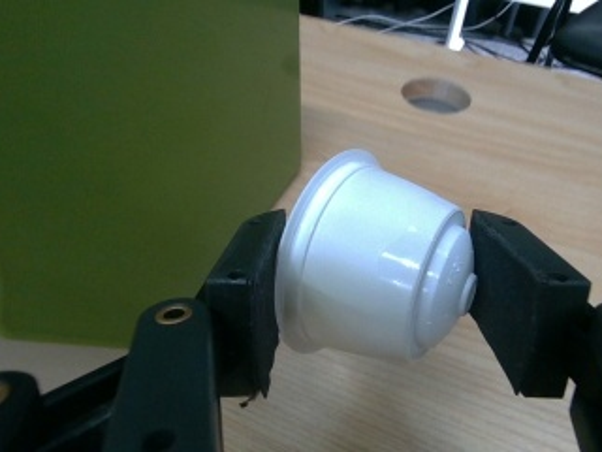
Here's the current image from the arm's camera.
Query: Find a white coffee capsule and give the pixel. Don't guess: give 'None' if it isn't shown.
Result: (375, 270)
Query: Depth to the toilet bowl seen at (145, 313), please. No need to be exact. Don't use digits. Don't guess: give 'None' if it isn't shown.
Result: None
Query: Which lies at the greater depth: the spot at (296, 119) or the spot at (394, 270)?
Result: The spot at (296, 119).
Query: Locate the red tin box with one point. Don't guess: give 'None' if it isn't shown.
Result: None
